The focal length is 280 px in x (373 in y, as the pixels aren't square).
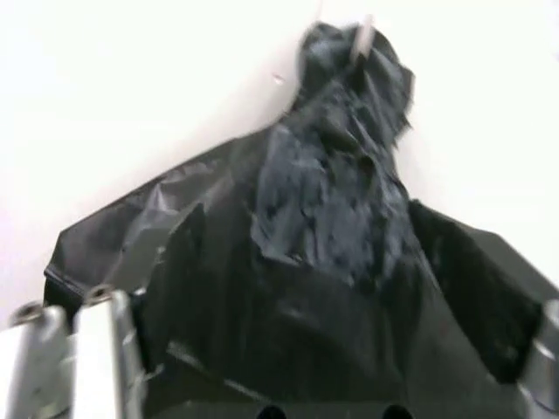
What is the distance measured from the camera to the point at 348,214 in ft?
0.478

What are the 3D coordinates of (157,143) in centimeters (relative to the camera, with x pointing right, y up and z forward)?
(-9.0, 3.7, 21.3)

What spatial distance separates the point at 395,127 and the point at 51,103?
0.245 meters

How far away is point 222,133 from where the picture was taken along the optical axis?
0.695 ft

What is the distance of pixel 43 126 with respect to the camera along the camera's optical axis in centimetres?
21.3

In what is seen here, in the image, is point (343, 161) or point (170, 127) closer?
point (343, 161)

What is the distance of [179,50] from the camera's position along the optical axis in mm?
207

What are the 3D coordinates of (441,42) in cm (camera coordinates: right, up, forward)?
(11.8, 9.0, 20.2)

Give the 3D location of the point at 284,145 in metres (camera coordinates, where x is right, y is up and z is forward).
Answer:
(0.003, 0.024, 0.142)

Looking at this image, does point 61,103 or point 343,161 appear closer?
point 343,161

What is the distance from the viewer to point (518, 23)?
7.88 inches

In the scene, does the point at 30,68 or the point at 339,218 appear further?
the point at 30,68

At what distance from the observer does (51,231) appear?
0.220m

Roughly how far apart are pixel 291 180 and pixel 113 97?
156mm

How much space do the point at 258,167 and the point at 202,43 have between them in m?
0.109

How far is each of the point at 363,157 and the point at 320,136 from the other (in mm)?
24

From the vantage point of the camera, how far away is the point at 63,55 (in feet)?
0.685

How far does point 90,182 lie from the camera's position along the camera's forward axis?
217 mm

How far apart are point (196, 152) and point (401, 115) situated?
0.142 metres

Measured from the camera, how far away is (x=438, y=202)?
212 mm

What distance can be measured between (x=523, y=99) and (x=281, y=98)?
176 mm
